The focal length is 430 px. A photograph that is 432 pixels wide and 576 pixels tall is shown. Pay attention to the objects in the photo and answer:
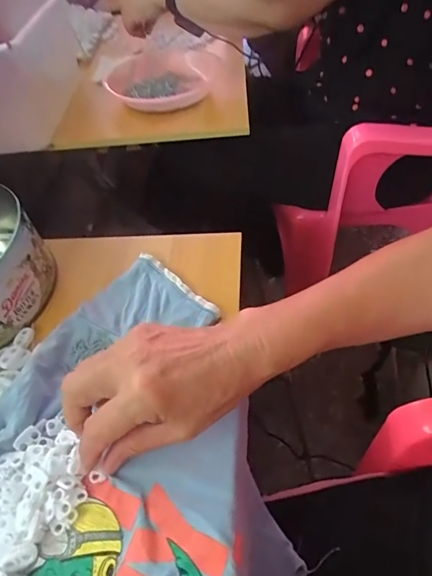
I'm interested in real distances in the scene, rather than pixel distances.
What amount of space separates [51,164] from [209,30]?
450 millimetres

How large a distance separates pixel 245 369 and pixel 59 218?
2.903 ft

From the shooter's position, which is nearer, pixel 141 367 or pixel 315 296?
pixel 141 367

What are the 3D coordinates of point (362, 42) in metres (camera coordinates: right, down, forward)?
(0.240, -0.402, 0.696)

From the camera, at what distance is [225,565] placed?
0.259 metres

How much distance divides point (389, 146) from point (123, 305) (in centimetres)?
45.7

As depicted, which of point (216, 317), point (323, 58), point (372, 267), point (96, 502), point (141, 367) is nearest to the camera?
point (141, 367)

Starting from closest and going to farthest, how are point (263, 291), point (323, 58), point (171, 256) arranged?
1. point (171, 256)
2. point (323, 58)
3. point (263, 291)

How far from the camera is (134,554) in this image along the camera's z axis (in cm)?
26.5

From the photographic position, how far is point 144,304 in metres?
0.403

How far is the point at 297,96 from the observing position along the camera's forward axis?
2.624 ft

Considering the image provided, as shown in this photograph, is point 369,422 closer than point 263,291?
Yes

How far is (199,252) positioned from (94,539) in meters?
0.279

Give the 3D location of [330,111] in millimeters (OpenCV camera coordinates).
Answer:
(204, -314, 758)

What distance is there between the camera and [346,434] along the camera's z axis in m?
0.837

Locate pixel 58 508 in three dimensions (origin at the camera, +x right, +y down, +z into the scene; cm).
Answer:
(-10.4, 14.6, 28.3)

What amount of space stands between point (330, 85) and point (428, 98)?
159 millimetres

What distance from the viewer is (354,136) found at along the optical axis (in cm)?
65.7

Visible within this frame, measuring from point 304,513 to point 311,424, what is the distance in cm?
47.3

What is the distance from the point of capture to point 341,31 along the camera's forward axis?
730 mm

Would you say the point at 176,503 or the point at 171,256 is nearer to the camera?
the point at 176,503

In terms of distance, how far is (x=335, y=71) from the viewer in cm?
70.8

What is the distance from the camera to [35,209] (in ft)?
3.298
